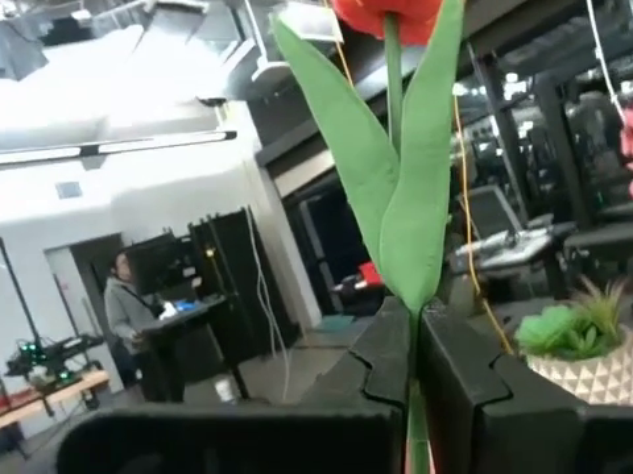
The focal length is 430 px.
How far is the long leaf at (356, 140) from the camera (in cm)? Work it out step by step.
Actual size ≈ 1.4 cm
Opposite edges: (331, 151), (382, 129)
Size in pixels = sqrt((382 - 331)^2 + (151 - 129)^2) = 56 px
Depth = focal length * actual size / size in pixels = 430 * 1.4 / 56 = 10.8 cm
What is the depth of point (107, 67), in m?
3.039
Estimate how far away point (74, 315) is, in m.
3.349
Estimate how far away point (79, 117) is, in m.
3.433
